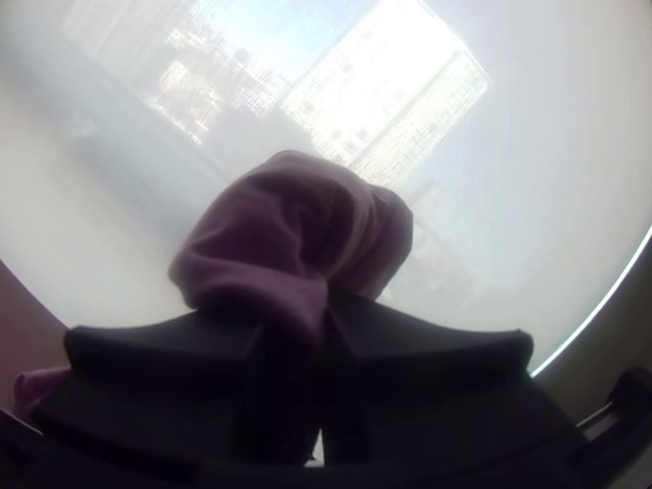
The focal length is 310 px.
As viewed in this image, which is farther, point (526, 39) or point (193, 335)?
point (526, 39)

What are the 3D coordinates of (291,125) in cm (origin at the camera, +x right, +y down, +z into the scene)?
(-3.6, -12.6, 31.2)

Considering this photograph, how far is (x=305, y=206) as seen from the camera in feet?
0.271

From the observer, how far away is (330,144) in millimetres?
324

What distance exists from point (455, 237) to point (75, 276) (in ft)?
1.683

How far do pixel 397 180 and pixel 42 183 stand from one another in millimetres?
492

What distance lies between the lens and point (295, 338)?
68mm

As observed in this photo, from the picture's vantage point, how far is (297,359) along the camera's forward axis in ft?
0.231

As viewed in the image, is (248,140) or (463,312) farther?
(463,312)

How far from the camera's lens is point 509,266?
0.422 meters

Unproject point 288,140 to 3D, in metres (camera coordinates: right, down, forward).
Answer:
(-0.040, -0.111, 0.319)

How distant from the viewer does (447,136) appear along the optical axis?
0.326m

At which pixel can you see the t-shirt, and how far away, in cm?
(292, 235), 7.8 cm

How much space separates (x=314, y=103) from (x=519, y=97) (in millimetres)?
263

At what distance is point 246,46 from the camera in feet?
0.882

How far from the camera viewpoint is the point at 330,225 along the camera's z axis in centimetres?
8.6

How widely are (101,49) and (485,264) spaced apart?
0.591m

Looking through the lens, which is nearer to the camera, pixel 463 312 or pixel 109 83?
pixel 109 83
